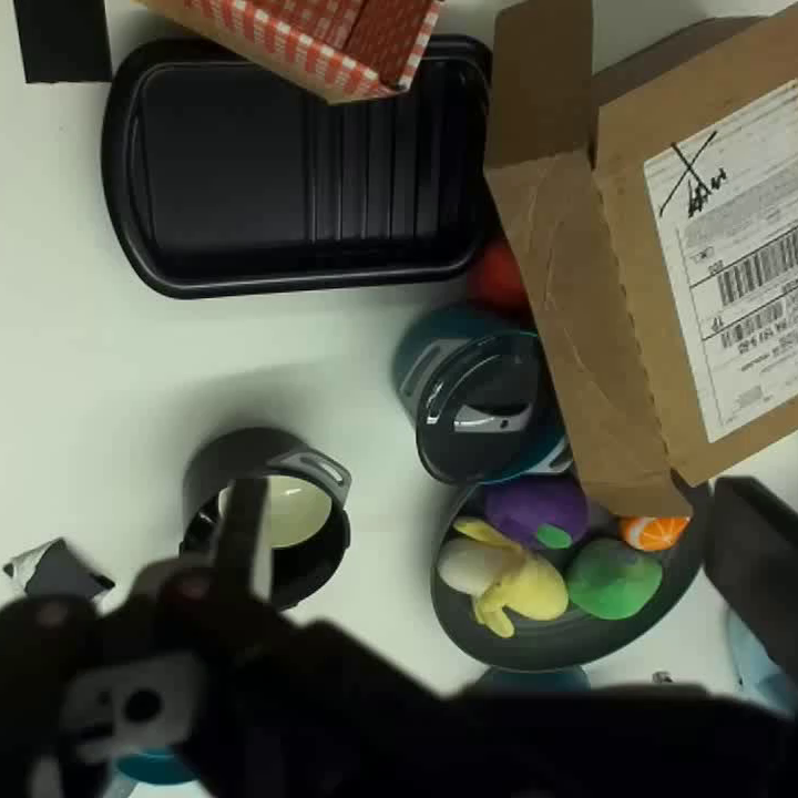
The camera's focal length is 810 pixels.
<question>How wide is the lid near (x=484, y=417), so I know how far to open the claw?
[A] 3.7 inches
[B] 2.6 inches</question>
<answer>A</answer>
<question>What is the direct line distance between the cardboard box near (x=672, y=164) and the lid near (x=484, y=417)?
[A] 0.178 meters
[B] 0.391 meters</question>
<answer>A</answer>
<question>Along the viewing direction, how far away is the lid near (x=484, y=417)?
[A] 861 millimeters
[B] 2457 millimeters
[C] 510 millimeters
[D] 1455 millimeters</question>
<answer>C</answer>
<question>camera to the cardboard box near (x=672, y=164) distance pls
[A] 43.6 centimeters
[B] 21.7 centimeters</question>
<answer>A</answer>
